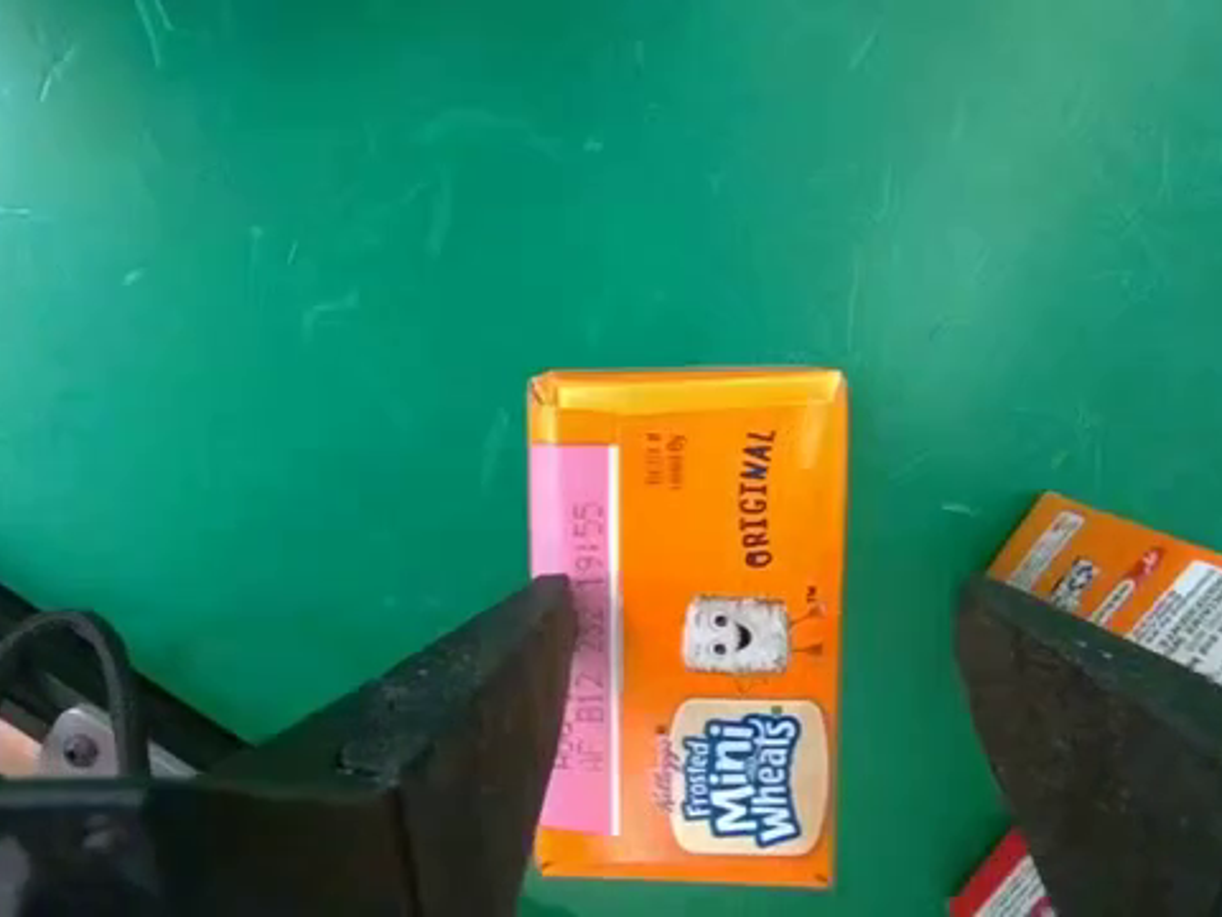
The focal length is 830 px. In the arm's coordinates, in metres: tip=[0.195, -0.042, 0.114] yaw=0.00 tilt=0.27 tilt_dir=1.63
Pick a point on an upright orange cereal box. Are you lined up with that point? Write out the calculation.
Upright orange cereal box: at (691, 640)
Spot straight below the gripper: (768, 609)
Offset right in the picture ≈ -0.011 m
Offset up in the picture ≈ -0.004 m
Picture right, in the arm's axes = (cos(yaw), sin(yaw)) = (cos(0.00), sin(0.00)) = (1.000, 0.000)
Picture up, in the arm's axes = (-sin(yaw), cos(yaw)) = (0.000, 1.000)
Move = offset right × picture right + offset up × picture up = -0.011 × (1.000, 0.000) + (-0.004) × (0.000, 1.000) = (-0.011, -0.004) m
Goal = tip + move = (0.195, -0.042) + (-0.011, -0.004) = (0.184, -0.046) m
Distance to move = √((-0.011)² + (-0.004)²) = 0.012 m
Lined up (within 0.02 m)? 0.012 < 0.02, so yes
